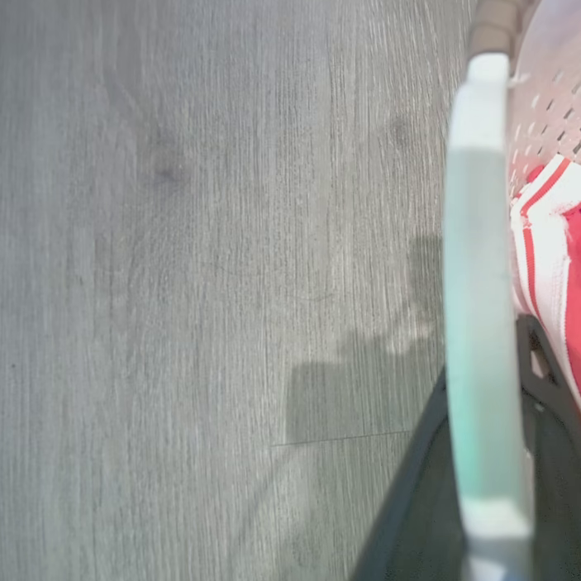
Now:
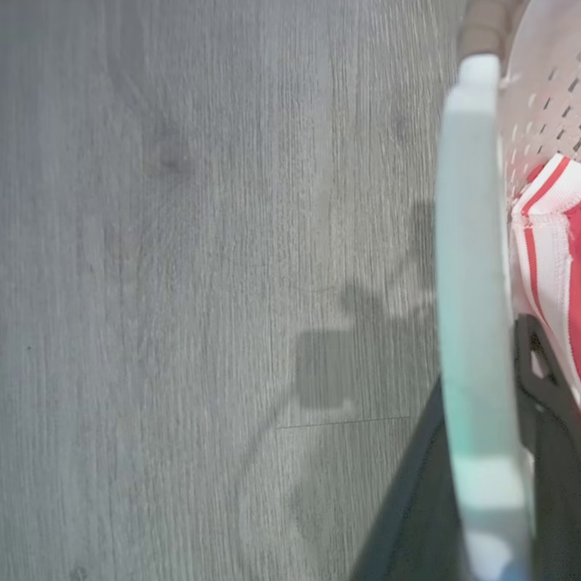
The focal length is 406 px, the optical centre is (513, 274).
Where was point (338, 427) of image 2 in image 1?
[337, 443]
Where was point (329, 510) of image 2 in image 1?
[328, 534]
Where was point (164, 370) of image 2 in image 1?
[154, 386]
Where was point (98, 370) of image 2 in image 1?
[85, 388]
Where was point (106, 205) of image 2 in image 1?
[98, 216]
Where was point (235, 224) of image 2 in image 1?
[231, 232]
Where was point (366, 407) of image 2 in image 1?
[367, 420]
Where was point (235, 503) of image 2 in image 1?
[227, 529]
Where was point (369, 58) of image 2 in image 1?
[367, 64]
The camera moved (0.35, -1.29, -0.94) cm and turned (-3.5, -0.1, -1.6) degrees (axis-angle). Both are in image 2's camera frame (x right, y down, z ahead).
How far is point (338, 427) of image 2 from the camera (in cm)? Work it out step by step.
In image 1: (337, 443)
Lens distortion: small
Without the rotation = (337, 443) rotated by (3.5, 0.1, 1.6) degrees = (338, 410)
Shift in y = 410 - 427 = -17 px
Pixels from centre = 410 - 274 = 136 px
Depth = (focal length × move down - pixels from centre × move ahead) / shift = (406 × (-1.29) - 136 × (-0.94)) / (-17) = (-523.74 - (-127.84)) / (-17) = -395.9 / (-17) = 23.3 cm
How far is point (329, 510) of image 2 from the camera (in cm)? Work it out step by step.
In image 1: (328, 534)
Lens distortion: too large to triangulate
Depth by eye ≈ 23.5 cm
